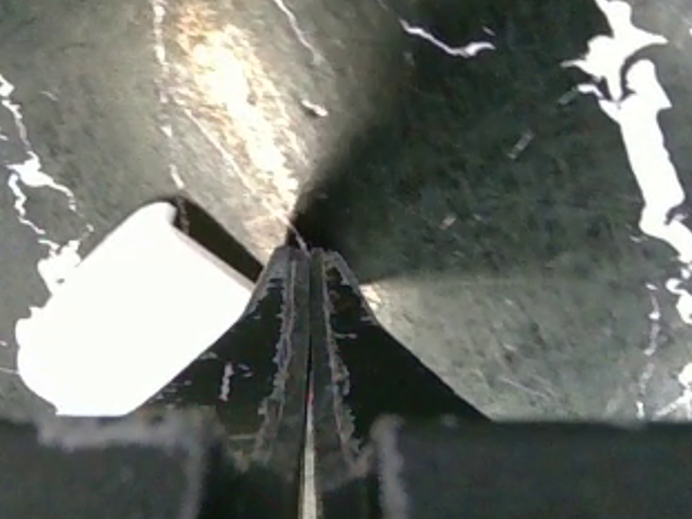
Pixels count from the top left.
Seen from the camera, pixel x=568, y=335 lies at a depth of 153 millimeters.
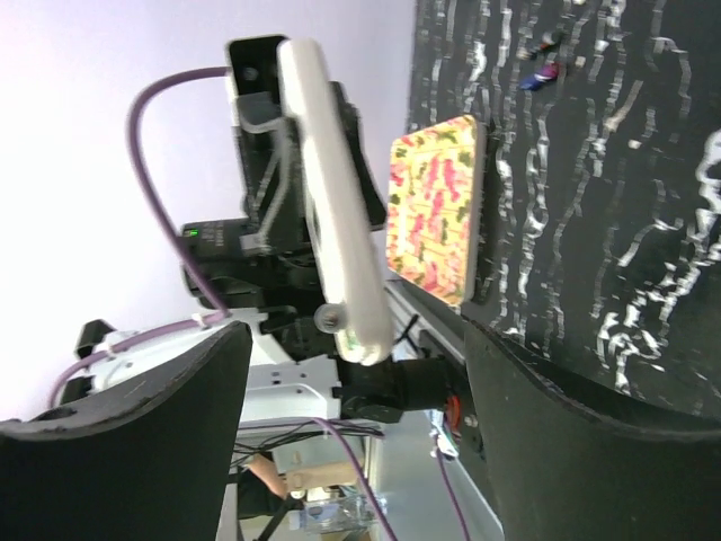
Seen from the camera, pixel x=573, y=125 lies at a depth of 339 millimeters.
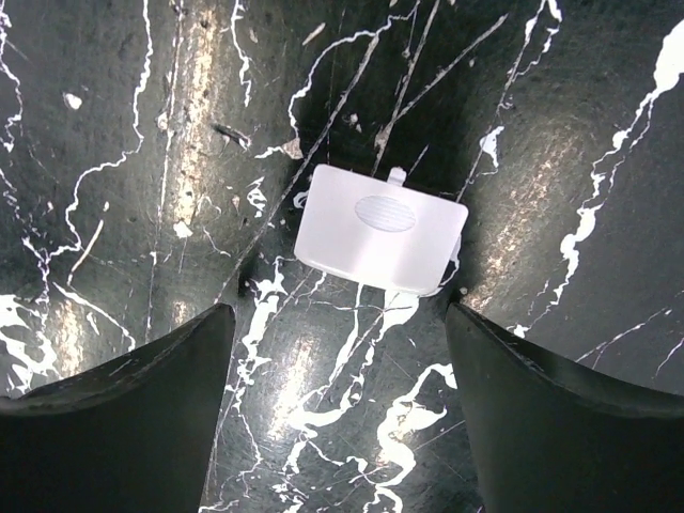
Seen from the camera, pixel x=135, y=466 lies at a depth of 79 millimeters.
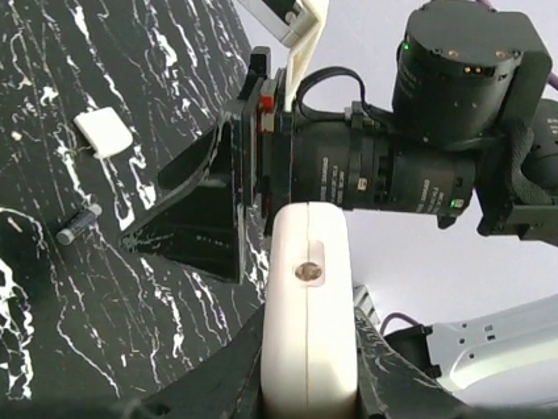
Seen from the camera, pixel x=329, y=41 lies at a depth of 834 millimeters.
